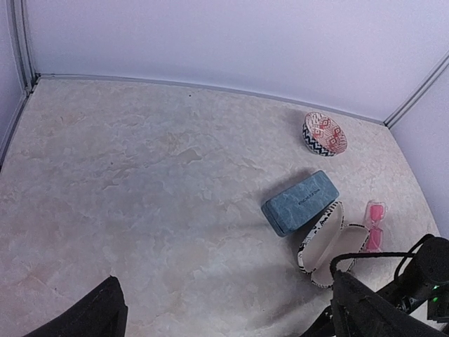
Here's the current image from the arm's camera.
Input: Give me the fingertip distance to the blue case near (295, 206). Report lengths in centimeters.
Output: 32.7
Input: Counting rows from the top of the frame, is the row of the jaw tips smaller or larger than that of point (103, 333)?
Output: smaller
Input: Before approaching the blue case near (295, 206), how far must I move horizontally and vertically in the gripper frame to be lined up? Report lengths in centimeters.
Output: 11.8 right, 14.5 down
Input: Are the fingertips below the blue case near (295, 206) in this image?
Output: yes
